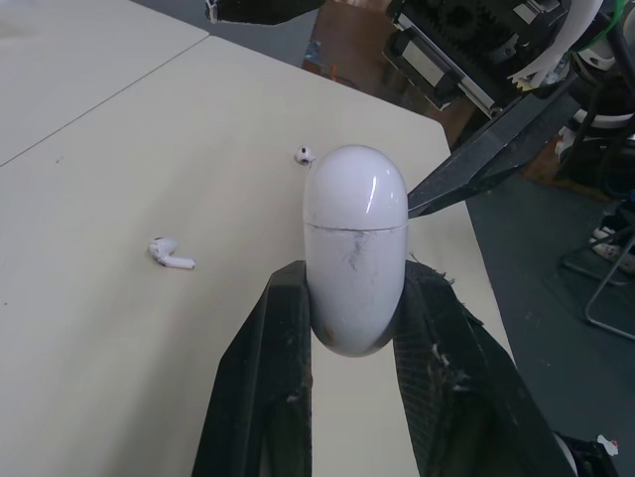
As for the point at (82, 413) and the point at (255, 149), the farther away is the point at (255, 149).
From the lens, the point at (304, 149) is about 39.8 cm away.
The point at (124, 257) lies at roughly 23.9 cm from the camera.
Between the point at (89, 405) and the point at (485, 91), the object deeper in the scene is the point at (89, 405).
